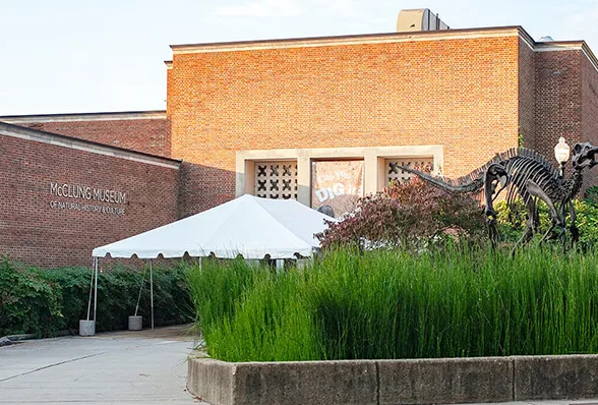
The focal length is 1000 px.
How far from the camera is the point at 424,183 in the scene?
787 inches

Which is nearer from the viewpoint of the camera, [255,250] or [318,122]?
[255,250]

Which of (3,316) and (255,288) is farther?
(3,316)

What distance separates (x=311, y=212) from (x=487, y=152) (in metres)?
8.73

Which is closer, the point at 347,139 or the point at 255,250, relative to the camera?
the point at 255,250

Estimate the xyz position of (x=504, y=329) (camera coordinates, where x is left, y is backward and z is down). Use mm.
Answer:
(-2186, -10659, 1344)

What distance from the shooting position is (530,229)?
1464cm

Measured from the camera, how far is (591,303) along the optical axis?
35.8 feet

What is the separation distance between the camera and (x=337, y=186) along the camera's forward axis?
1246 inches

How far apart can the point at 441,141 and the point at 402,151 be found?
4.09 ft

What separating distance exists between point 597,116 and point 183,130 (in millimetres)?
14533

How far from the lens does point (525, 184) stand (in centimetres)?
1475

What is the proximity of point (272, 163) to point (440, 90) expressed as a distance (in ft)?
19.9

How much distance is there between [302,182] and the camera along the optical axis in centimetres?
3167

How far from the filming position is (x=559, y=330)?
34.9ft

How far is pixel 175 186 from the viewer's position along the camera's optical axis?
32.1m

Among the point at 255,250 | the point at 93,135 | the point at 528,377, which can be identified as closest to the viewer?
the point at 528,377

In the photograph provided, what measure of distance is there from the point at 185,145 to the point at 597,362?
2416 centimetres

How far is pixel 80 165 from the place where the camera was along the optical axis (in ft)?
84.1

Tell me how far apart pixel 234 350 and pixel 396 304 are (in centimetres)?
174

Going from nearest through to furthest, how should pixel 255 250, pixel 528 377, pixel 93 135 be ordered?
pixel 528 377 < pixel 255 250 < pixel 93 135

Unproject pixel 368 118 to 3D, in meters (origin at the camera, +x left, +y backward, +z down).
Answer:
(-2.17, -31.19, -2.61)

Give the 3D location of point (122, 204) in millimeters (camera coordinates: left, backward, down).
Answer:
(4901, -27712, 42)
